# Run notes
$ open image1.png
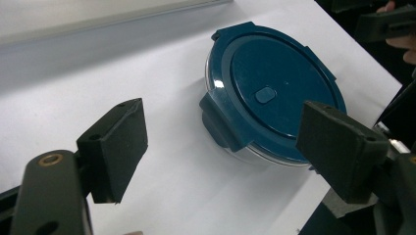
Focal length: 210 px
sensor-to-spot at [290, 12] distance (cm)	40.1
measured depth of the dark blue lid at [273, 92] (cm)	17.9
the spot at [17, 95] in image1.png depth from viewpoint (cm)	17.3
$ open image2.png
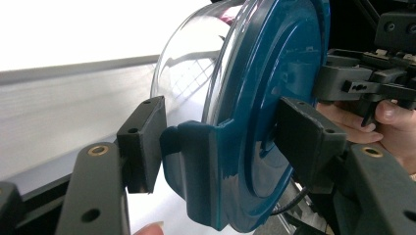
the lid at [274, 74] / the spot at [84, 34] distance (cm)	39.9
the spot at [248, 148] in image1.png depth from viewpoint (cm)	15.9
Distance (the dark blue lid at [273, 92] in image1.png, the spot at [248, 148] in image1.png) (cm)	5.5
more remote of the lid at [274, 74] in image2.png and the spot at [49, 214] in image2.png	lid at [274, 74] in image2.png
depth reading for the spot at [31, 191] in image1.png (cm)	5.4
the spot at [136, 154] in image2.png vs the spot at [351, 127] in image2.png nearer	spot at [136, 154] in image2.png
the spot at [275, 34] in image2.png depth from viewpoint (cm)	9.0
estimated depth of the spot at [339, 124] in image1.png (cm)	8.1
